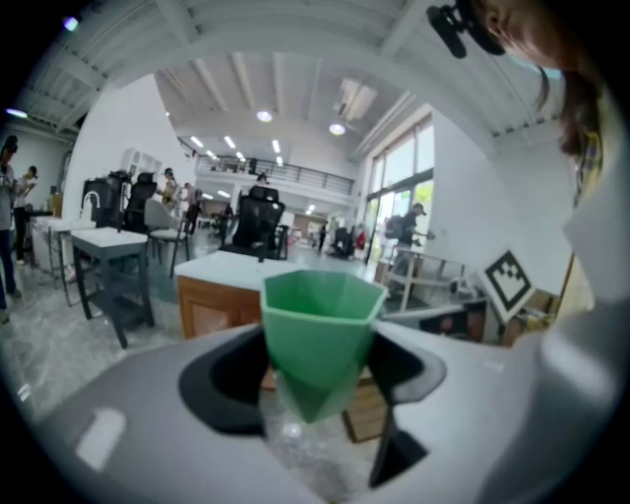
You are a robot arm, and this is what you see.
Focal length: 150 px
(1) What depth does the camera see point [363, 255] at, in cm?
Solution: around 508 centimetres
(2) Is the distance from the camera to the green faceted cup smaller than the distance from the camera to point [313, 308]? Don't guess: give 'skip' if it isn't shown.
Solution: yes
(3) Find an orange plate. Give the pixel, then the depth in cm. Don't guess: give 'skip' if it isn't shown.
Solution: skip
